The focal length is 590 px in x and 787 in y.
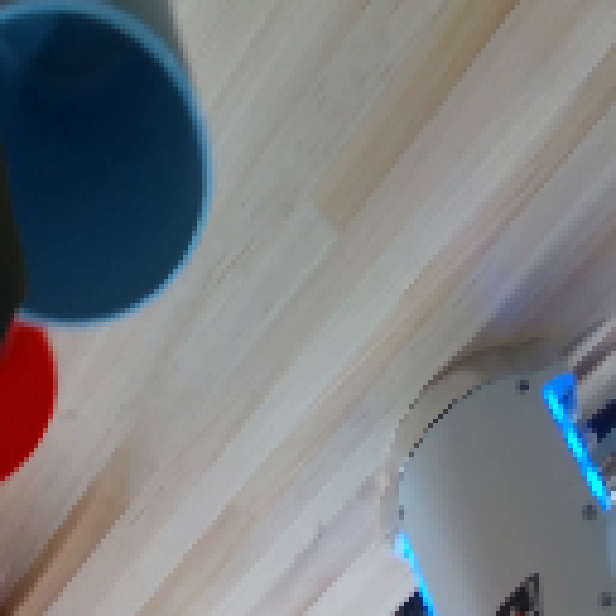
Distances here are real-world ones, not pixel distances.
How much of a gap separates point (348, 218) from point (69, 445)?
0.197 m

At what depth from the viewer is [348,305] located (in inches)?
15.05

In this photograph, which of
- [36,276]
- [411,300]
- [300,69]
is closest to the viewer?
[36,276]

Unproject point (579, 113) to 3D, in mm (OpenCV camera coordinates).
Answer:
(162, -87, 360)

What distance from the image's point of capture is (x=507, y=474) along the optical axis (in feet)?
1.401

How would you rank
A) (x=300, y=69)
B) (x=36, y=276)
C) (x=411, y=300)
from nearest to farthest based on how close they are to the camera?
(x=36, y=276) < (x=300, y=69) < (x=411, y=300)

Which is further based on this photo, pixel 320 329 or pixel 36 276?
pixel 320 329

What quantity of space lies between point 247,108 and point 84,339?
132mm

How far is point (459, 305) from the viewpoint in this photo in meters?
0.418

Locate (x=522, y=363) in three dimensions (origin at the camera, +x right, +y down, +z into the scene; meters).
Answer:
(0.164, 0.033, 0.459)

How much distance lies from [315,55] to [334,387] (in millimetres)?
187

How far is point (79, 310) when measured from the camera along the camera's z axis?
0.637 ft

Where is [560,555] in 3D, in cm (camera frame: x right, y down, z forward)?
(17.1, 12.7, 40.7)

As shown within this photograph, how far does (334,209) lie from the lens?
1.112 ft

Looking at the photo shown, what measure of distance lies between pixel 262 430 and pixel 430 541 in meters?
0.148

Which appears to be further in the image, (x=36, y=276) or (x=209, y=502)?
(x=209, y=502)

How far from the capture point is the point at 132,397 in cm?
35.9

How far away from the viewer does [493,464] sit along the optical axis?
0.431 metres

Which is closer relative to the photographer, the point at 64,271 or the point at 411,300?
the point at 64,271

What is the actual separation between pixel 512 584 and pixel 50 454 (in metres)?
0.308

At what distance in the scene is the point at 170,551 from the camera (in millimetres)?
445

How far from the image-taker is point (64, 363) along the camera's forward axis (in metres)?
0.331

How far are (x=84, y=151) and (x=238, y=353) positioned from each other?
157mm
